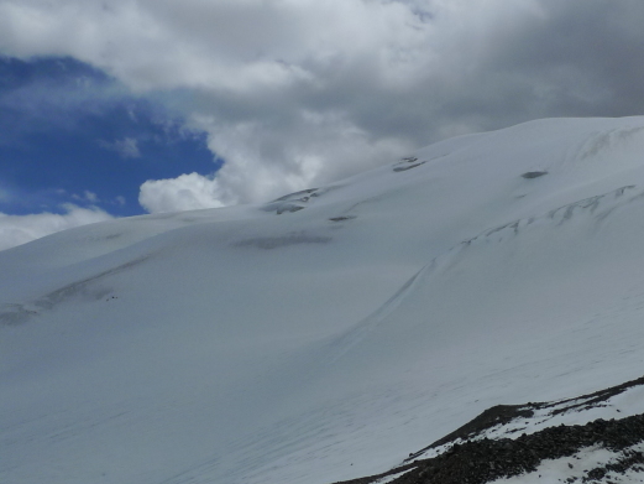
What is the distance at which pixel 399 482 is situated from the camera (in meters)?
15.3

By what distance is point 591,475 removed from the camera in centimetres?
1221

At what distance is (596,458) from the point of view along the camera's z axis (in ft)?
41.7

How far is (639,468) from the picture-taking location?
12.3 m

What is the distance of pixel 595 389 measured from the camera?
21175 mm

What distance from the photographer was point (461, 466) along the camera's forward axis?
549 inches

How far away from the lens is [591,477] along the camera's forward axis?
12.2 m

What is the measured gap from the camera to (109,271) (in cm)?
7451

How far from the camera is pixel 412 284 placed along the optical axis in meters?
51.2

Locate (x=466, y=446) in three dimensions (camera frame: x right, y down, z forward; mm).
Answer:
(3201, 4488, 14841)
